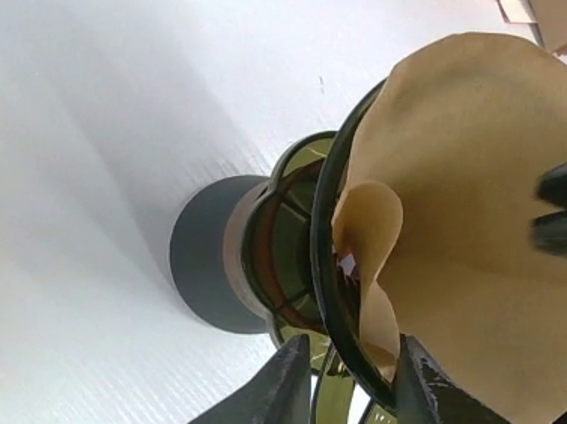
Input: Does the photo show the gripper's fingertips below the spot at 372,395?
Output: no
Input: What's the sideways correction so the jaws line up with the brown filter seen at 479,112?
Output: 3.7 centimeters right
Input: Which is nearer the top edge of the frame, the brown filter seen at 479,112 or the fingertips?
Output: the brown filter seen at 479,112
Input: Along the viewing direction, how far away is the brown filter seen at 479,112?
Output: 17.2 centimeters
